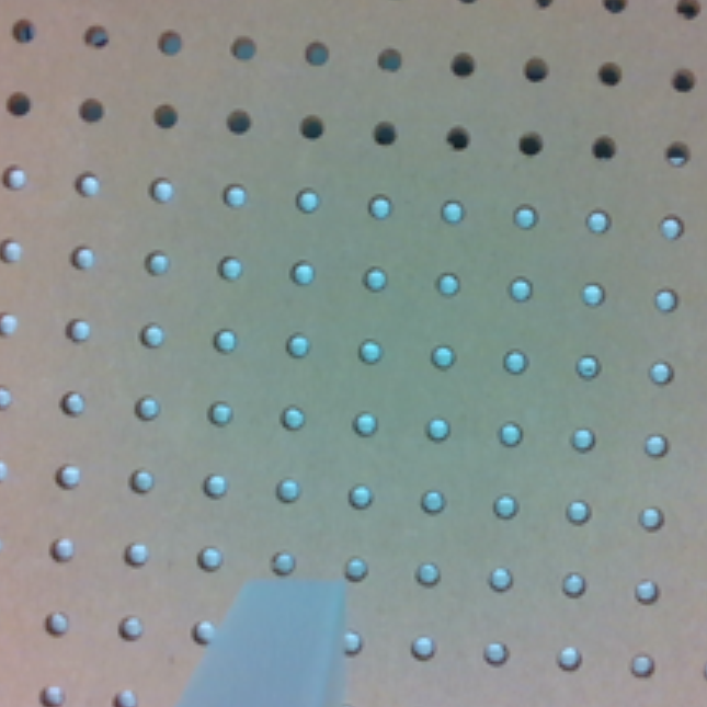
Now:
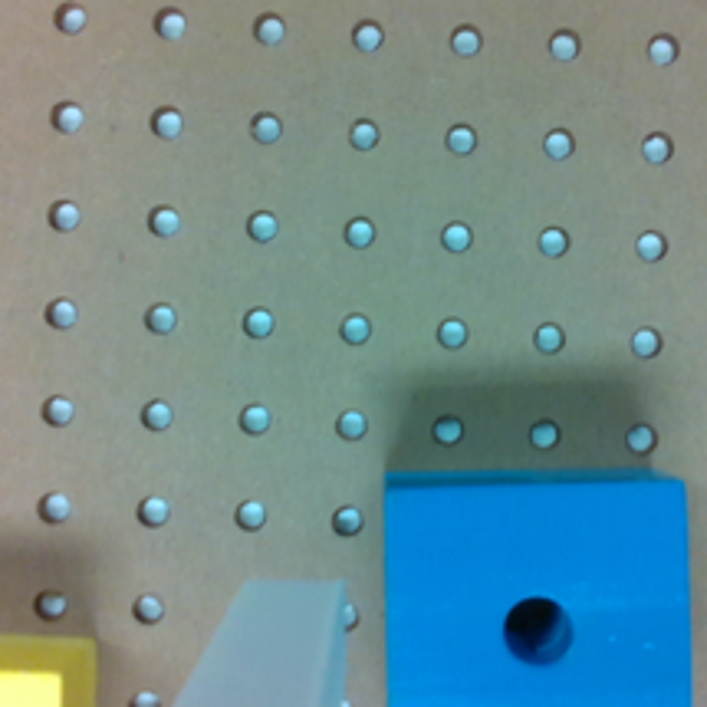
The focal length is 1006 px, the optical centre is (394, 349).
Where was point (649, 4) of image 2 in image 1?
[568, 480]
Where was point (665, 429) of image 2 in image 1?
out of view
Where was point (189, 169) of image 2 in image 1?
[224, 595]
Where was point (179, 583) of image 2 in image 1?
out of view
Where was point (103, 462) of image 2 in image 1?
out of view
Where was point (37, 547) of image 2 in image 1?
out of view
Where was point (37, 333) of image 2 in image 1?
out of view
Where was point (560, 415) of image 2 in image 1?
out of view
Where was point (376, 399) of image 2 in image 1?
out of view
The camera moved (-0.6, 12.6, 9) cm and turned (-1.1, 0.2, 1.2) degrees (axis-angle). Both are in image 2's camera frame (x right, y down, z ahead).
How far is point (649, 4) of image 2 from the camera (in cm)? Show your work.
Same point in image 1: (568, 480)
Lens distortion: small
Corrected for the turn = (568, 480) rotated by (1.1, -0.2, -1.2) degrees = (566, 457)
Parallax in y = 457 - 4 = 453 px
Pixels from centre = 457 - 349 = 108 px
Depth = (focal length * move down - pixels from centre * move ahead) / parallax = (1006 * 12.6 - 108 * 9) / 453 = (12675.6 - 972) / 453 = 11703.6 / 453 = 25.8 cm
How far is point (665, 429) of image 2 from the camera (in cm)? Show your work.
Same point in image 1: out of view, so can't triangulate
Depth by eye ≈ 26.3 cm
